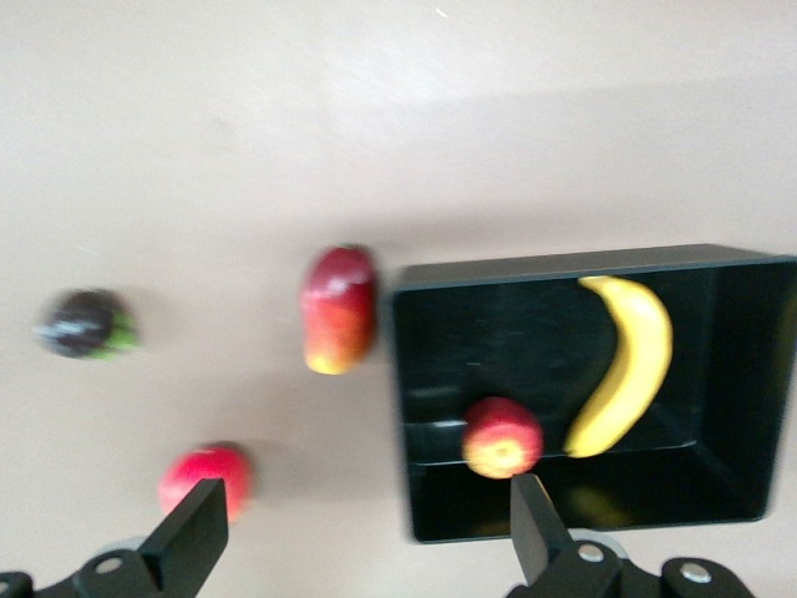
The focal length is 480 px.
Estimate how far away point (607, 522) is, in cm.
43.6
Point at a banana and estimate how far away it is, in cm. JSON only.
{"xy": [624, 395], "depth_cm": 45.6}
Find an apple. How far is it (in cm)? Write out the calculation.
Pixel: (502, 439)
Opposite edges: (463, 437), (542, 437)
Span in the image = 542 − 463 = 79 px
True span ≈ 7.4 cm
Depth = focal length × true span ÷ span in the image = 480 × 7.4 ÷ 79 = 45.0 cm
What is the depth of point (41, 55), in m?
0.394
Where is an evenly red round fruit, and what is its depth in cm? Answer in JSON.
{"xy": [208, 461], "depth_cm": 46.9}
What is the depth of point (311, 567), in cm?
56.4
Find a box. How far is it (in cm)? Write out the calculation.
Pixel: (513, 329)
Opposite edges: (590, 253), (609, 529)
Span in the image = √((609 − 590)² + (529 − 253)²) = 277 px
True span ≈ 25.0 cm
Depth = focal length × true span ÷ span in the image = 480 × 25.0 ÷ 277 = 43.3 cm
